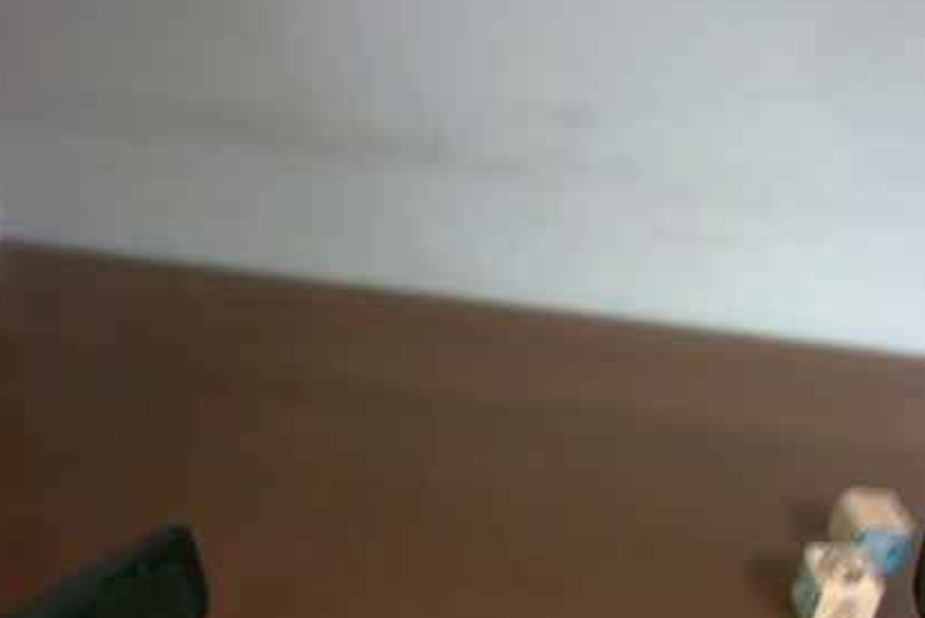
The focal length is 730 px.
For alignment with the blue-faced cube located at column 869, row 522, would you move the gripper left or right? Pretty sure it's right.
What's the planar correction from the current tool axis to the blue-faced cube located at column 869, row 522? You'd move 164 millimetres right and 207 millimetres down.
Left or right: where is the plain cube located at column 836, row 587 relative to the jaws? right
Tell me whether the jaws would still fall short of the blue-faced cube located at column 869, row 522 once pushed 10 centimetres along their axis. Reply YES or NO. YES.
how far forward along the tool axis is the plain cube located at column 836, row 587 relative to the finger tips The plain cube located at column 836, row 587: 182 millimetres.
